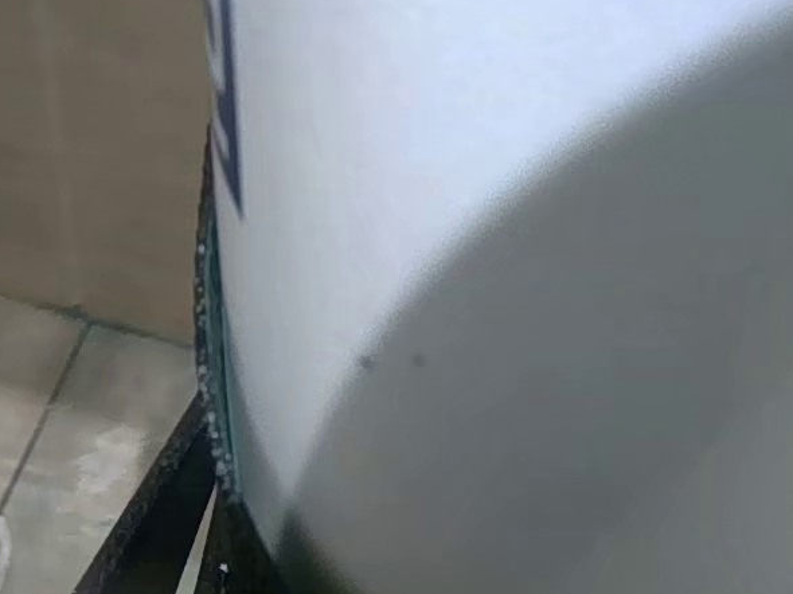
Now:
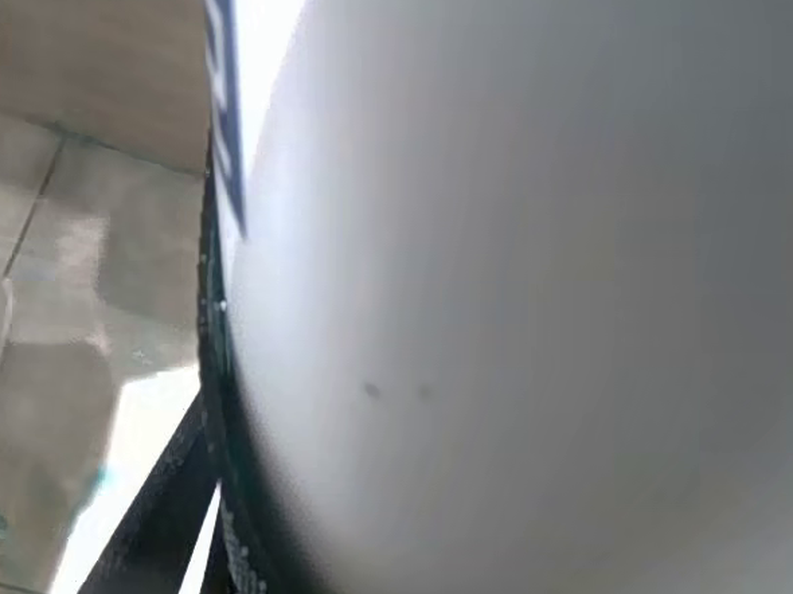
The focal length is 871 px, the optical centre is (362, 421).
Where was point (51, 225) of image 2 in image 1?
[67, 439]
